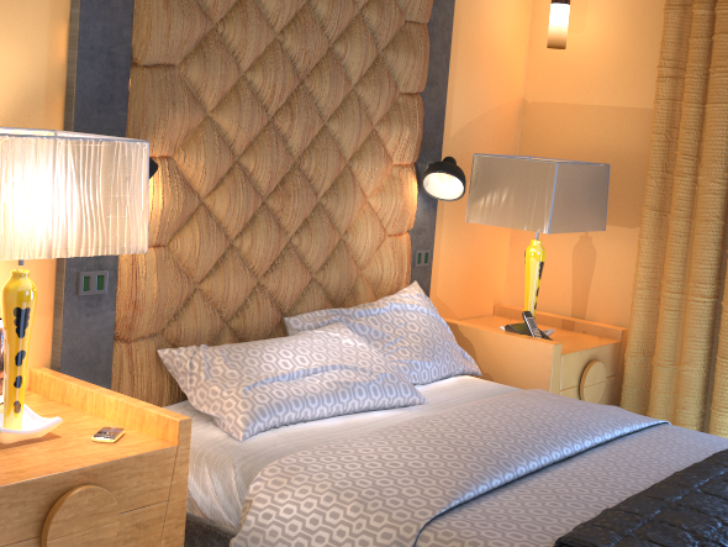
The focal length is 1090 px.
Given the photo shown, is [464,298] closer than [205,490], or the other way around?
[205,490]

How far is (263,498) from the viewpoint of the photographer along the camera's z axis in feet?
9.90

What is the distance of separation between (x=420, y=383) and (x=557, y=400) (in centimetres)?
53

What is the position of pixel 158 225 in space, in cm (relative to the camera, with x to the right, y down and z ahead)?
(-66, -16, 355)

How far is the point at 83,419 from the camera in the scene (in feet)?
10.3

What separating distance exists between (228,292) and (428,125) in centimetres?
131

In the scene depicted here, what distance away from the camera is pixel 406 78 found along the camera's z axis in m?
4.43

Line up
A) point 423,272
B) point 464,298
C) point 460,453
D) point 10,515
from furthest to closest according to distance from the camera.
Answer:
point 464,298
point 423,272
point 460,453
point 10,515

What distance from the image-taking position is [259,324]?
3.98m

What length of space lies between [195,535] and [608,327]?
242 centimetres

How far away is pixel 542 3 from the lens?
204 inches

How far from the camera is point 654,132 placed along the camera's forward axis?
4.64 m

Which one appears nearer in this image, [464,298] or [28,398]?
[28,398]

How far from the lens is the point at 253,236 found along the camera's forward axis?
3.90 m

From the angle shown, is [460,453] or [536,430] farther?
[536,430]

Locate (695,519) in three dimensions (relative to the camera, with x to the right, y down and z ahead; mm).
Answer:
(836, 619, 2764)

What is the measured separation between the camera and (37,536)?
2.66m

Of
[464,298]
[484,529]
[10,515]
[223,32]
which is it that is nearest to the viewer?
[10,515]

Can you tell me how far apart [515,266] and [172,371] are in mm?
2242

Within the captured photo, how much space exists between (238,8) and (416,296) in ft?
4.63

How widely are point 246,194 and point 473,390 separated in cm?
118

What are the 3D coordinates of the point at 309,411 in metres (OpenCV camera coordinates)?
(-0.17, 0.44, 3.54)

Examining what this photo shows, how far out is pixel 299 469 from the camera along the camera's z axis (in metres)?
3.10
